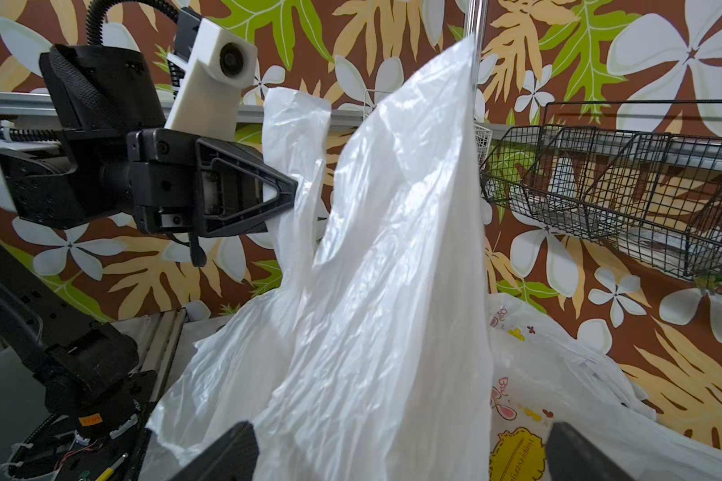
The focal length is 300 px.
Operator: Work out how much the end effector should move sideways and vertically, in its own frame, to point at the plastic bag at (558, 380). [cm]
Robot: right 20.7, down 21.6
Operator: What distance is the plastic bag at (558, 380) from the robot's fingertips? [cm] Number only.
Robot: 38.0
